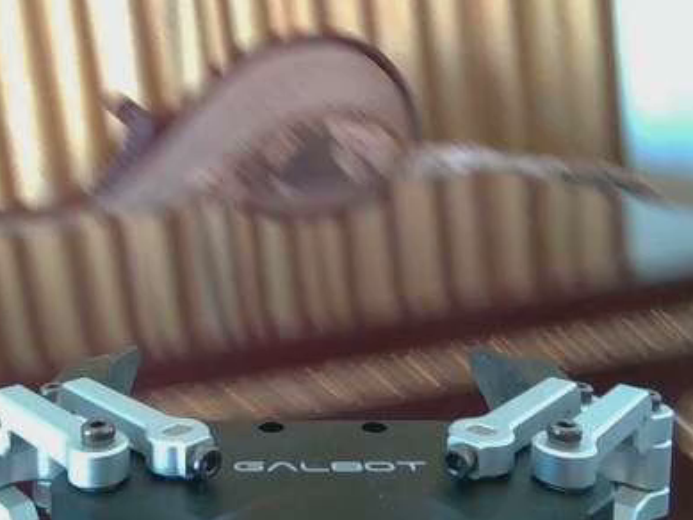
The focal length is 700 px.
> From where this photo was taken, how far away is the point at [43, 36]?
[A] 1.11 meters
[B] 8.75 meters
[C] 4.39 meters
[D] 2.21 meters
D
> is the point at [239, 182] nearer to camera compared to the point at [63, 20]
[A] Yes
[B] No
A
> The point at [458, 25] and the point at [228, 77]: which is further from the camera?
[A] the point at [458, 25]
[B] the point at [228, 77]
A
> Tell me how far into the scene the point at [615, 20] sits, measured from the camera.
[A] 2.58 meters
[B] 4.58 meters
A
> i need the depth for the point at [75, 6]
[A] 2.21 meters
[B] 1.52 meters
A
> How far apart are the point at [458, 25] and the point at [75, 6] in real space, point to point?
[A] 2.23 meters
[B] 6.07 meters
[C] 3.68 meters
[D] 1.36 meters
D
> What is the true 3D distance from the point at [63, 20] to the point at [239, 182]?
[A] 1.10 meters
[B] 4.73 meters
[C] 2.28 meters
A
